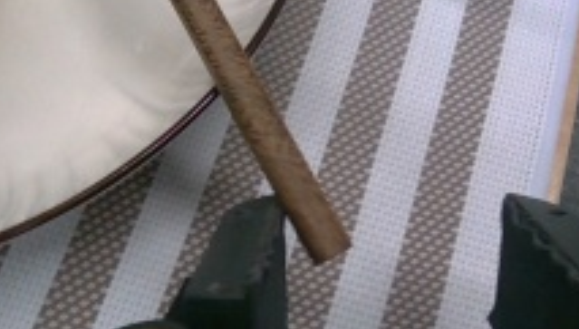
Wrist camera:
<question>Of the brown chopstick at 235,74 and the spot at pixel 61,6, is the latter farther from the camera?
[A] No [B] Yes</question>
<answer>B</answer>
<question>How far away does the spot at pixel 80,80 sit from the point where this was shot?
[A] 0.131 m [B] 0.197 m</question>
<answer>A</answer>
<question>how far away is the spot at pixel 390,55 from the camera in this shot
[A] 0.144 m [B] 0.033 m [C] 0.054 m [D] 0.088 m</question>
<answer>A</answer>
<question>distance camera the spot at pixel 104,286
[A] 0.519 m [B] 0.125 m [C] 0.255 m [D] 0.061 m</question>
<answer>B</answer>
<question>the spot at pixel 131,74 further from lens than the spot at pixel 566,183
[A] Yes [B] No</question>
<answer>B</answer>
